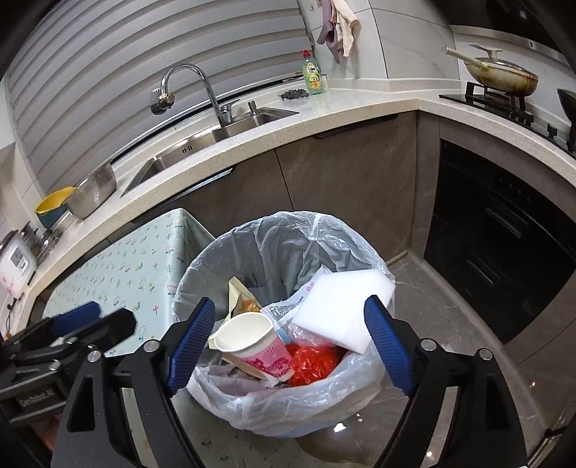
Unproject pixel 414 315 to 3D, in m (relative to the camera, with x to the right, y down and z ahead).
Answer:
(0.548, 0.322, 0.830)

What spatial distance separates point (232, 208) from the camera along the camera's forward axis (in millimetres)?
556

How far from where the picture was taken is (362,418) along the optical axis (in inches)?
23.63

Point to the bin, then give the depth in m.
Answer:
[288,230], 0.321 m

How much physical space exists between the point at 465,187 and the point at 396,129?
0.29 m

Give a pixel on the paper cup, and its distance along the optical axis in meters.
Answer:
[257,346], 0.207 meters

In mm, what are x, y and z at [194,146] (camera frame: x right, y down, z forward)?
(-408, -409, 833)

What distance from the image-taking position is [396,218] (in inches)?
32.66

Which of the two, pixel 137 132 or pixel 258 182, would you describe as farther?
pixel 137 132

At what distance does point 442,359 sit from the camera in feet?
0.20

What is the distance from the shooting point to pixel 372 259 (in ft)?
0.74

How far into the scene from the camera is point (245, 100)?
844 millimetres

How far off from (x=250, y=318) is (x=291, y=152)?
421 mm

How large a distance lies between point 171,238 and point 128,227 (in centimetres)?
21.2

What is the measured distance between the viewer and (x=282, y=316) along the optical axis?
308 mm

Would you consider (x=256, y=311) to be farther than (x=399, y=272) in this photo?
No

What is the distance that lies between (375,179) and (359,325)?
61.5cm

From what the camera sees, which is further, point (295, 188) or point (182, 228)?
point (295, 188)

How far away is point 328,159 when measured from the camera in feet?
1.87
